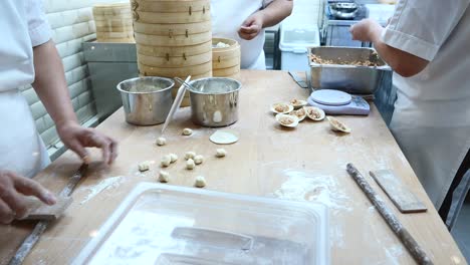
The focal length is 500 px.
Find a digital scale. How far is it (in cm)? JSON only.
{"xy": [338, 102], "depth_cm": 177.3}
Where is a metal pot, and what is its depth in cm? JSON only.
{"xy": [146, 99], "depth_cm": 165.1}
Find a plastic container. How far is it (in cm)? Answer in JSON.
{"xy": [297, 46], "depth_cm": 356.8}
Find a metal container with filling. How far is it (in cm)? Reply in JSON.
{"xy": [346, 69], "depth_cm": 185.6}
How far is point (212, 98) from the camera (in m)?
1.646
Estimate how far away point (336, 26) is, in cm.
355.1
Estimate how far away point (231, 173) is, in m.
1.420
